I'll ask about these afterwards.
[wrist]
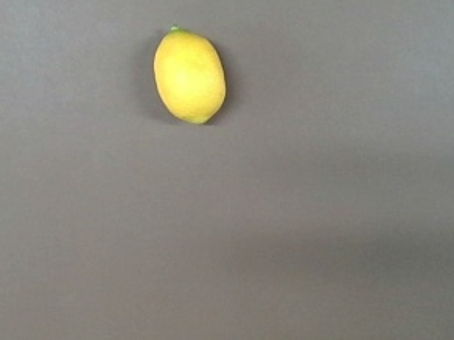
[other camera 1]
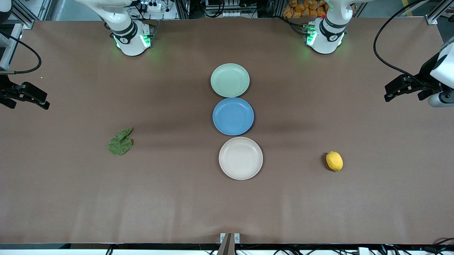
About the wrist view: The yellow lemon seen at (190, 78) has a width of 7 cm.
